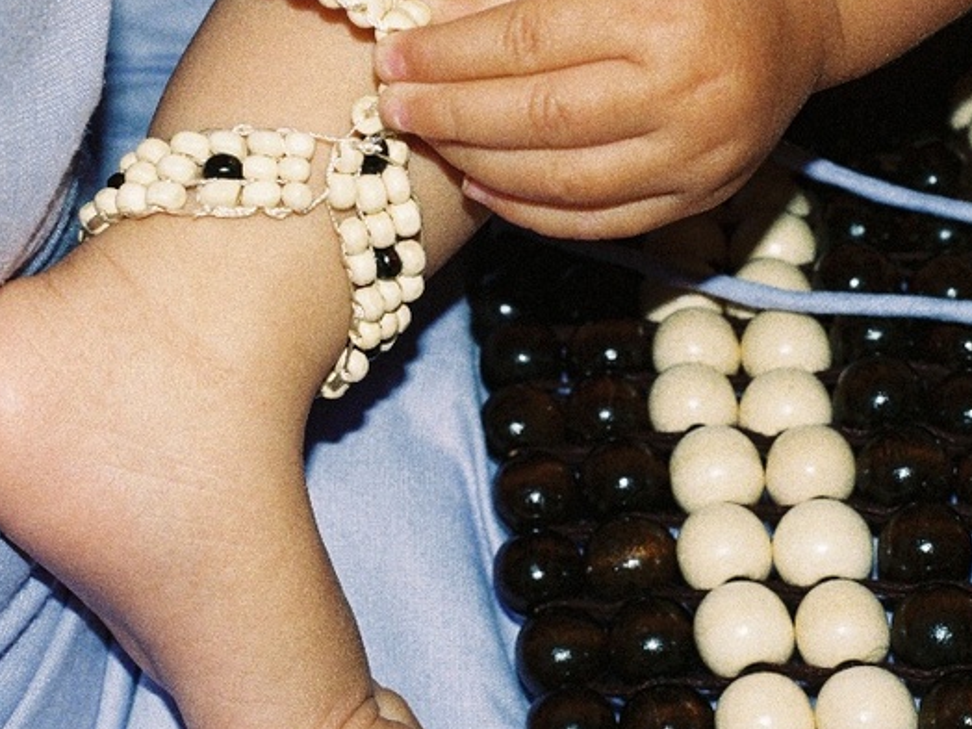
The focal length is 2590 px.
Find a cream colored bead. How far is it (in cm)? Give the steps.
Pixel: (841, 626)
Endpoints: (794, 620), (889, 629)
Span in pixels = sqrt((889 - 794)**2 + (629 - 620)**2) = 95 px
Actual span ~ 1.6 cm
Depth = focal length * actual span / span in pixels = 2590 * 1.6 / 95 = 43.6 cm
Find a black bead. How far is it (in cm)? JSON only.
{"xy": [941, 627], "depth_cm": 43.3}
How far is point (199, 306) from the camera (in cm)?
41.5
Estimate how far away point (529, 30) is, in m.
0.400
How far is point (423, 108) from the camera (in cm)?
41.0
